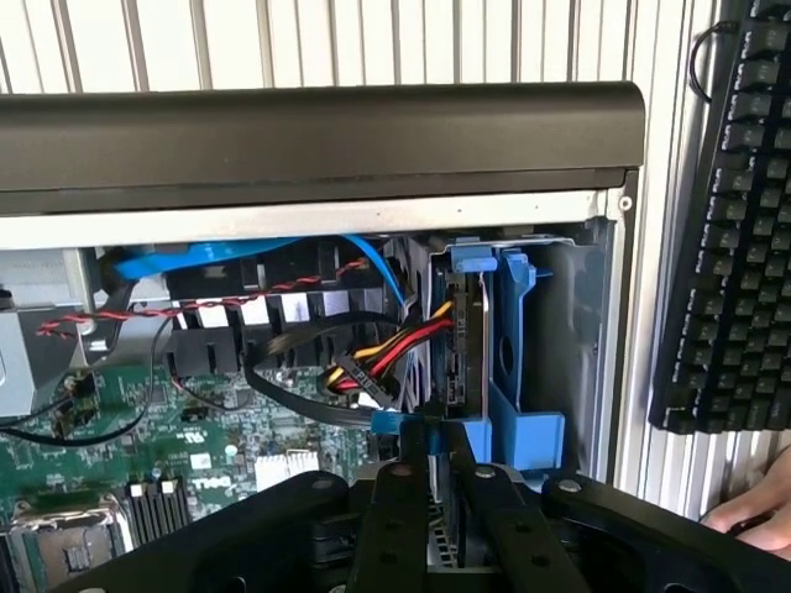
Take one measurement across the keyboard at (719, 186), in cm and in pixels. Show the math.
True size ≈ 28.7 cm
Opposite edges: (719, 35), (719, 433)
Size in pixels = 433 − 35 = 398 px
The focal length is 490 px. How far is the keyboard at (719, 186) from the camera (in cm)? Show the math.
Distance from the camera = focal length × true size ÷ size in pixels = 490 × 28.7 ÷ 398 = 35.3 cm
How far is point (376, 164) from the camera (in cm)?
16.3
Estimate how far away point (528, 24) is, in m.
0.317
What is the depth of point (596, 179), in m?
0.173
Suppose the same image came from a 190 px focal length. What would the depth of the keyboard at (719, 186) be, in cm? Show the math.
Distance from the camera = focal length × true size ÷ size in pixels = 190 × 28.7 ÷ 398 = 13.7 cm
